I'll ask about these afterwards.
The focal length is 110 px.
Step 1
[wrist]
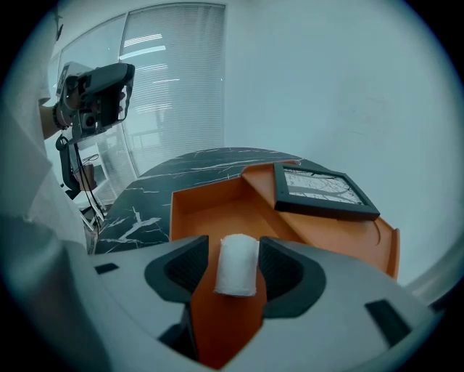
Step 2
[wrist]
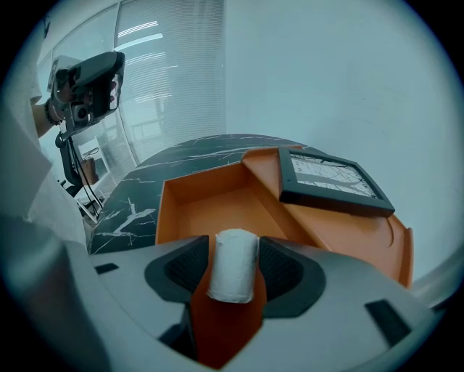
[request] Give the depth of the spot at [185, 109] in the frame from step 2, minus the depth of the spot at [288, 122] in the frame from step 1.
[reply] 322 mm
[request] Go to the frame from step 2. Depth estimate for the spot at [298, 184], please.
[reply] 91 mm
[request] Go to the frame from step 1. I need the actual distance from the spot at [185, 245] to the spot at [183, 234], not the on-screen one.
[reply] 100 mm
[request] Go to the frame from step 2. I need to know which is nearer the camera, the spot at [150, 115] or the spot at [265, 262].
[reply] The spot at [265, 262]
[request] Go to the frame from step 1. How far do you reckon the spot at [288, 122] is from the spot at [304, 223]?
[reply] 719 mm
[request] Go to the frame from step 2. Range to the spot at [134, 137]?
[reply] 901 mm
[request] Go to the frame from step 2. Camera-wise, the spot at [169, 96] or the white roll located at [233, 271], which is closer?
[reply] The white roll located at [233, 271]
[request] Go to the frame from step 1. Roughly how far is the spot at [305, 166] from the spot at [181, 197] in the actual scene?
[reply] 486 mm
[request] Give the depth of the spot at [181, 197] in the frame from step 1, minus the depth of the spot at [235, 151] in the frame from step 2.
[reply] -216 mm
